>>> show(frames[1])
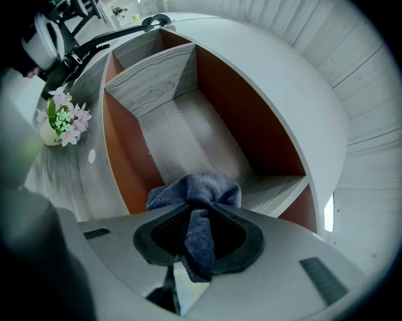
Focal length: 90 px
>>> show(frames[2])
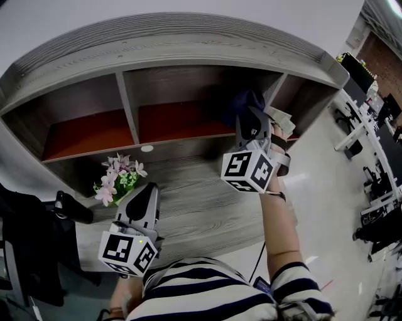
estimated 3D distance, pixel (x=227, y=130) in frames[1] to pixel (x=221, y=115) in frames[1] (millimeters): 42
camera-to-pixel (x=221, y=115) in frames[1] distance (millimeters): 228
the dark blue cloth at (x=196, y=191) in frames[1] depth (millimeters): 100
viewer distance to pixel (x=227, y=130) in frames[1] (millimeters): 231
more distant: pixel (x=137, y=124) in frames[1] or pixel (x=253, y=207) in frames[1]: pixel (x=137, y=124) in frames[1]
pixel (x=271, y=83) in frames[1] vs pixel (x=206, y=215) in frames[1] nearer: pixel (x=206, y=215) in frames[1]
